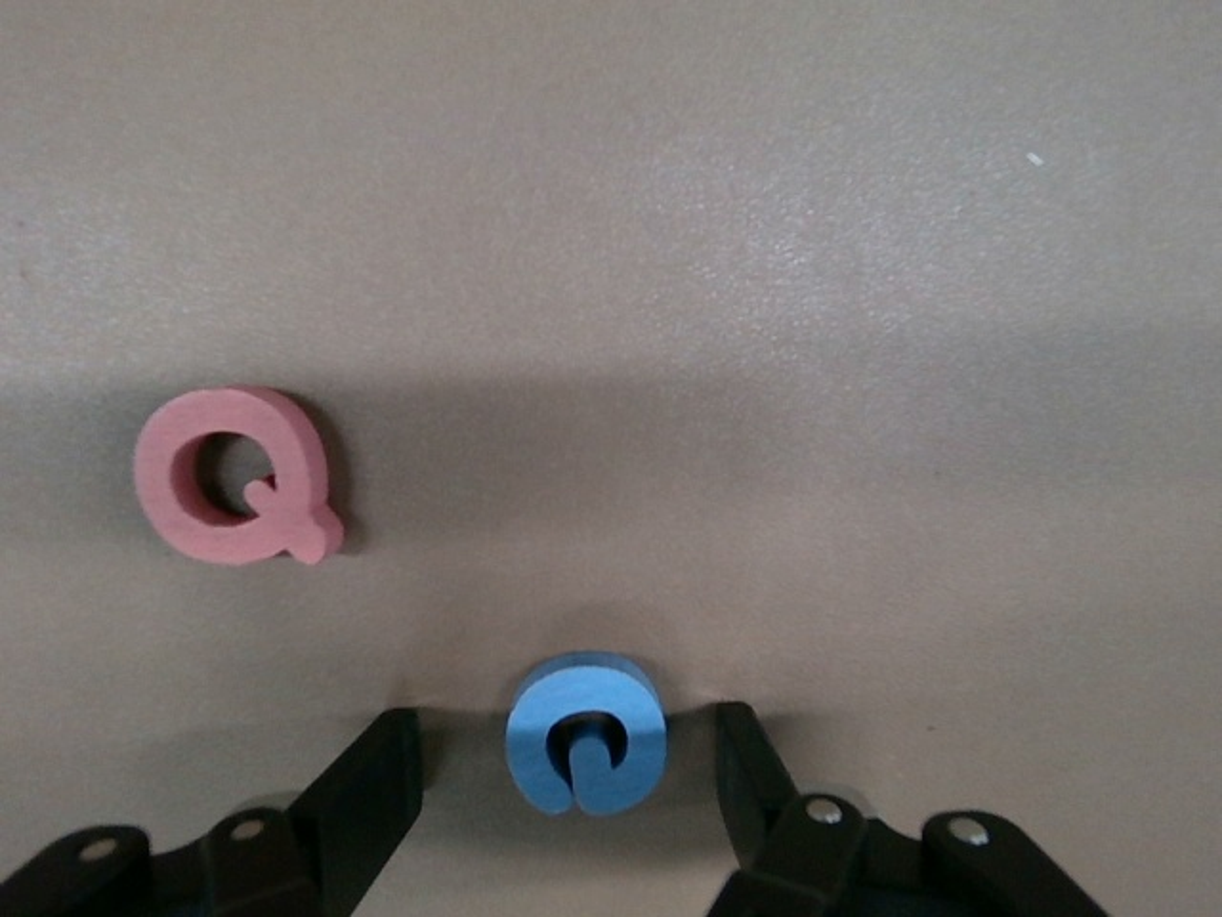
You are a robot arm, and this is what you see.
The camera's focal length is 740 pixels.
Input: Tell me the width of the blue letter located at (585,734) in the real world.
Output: 30 mm
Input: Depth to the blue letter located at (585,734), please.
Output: 140 mm
